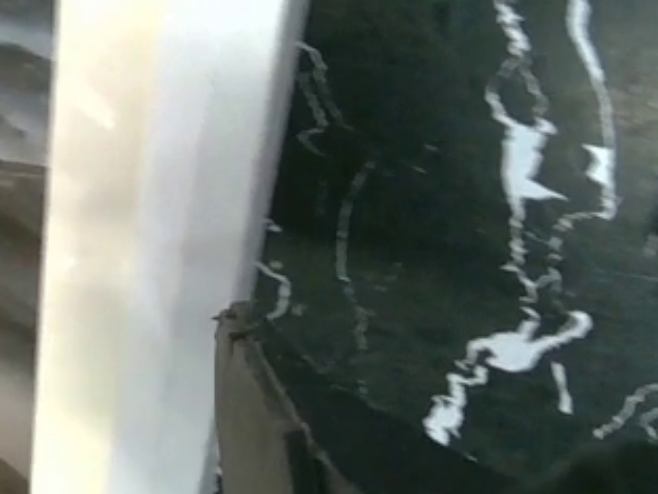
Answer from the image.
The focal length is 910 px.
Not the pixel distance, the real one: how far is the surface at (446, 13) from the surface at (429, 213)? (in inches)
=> 1.5 in
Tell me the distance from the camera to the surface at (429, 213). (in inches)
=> 7.1 in
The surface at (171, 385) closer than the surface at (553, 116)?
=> No
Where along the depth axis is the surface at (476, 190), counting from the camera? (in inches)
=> 7.0 in
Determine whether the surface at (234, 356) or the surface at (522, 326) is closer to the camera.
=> The surface at (234, 356)
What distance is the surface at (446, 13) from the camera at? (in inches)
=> 6.4 in
